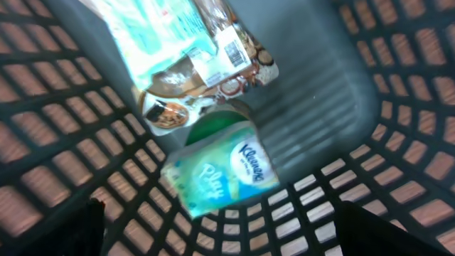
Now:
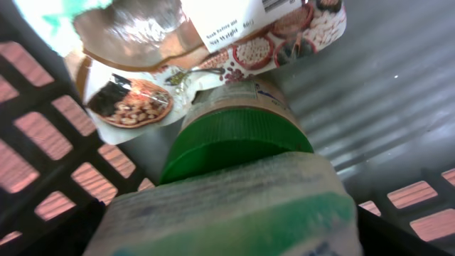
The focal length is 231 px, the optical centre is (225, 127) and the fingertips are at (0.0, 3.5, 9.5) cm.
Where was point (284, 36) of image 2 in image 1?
[245, 78]
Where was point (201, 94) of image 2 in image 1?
[204, 109]
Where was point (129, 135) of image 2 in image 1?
[165, 131]
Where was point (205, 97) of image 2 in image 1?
[206, 111]
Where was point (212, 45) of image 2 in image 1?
[209, 83]
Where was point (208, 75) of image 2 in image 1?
[207, 99]
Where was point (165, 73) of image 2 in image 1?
[185, 98]
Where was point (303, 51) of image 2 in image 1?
[256, 84]
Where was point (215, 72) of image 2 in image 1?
[210, 97]
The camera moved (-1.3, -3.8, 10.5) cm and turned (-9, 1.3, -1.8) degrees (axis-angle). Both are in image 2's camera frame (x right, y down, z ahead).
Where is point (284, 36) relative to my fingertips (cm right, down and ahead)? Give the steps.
Same point in image 1: (245, 78)
Lens distortion: small
Without the rotation = (245, 78) rotated by (9, -1.3, 1.8) degrees = (243, 39)
Disparity in x = 243 - 284 = -41 px
Pixels from centre = 243 - 225 = 18 px
Depth = (focal length × move right - pixels from centre × move ahead) / disparity = (231 × (-1.3) - 18 × 10.5) / (-41) = (-300.3 - 189) / (-41) = -489.3 / (-41) = 11.9 cm
Right of the camera = (x - centre x) × depth / focal length = (284 - 225) × 11.9 / 231 = 3.0 cm
Down from the camera = (y - centre y) × depth / focal length = (36 - 127) × 11.9 / 231 = -4.7 cm
From the fingertips = (right, down, depth) - fingertips = (3.0, -4.7, 11.9) - (0.0, 3.5, 9.5) = (3.0, -8.2, 2.4) cm
Would closing now pinch that exact spot? no
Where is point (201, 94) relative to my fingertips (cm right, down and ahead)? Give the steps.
Same point in image 1: (204, 109)
Lens distortion: small
Without the rotation = (204, 109) rotated by (9, -1.3, 1.8) degrees = (199, 71)
Disparity in y = 71 - 94 = -23 px
Pixels from centre = 71 - 127 = -56 px
Depth = (focal length × move down - pixels from centre × move ahead) / disparity = (231 × (-3.8) - (-56) × 10.5) / (-23) = (-877.8 - (-588)) / (-23) = -289.8 / (-23) = 12.6 cm
Right of the camera = (x - centre x) × depth / focal length = (201 - 225) × 12.6 / 231 = -1.3 cm
Down from the camera = (y - centre y) × depth / focal length = (94 - 127) × 12.6 / 231 = -1.8 cm
From the fingertips = (right, down, depth) - fingertips = (-1.3, -1.8, 12.6) - (0.0, 3.5, 9.5) = (-1.3, -5.3, 3.1) cm
Would closing now pinch that exact spot? no
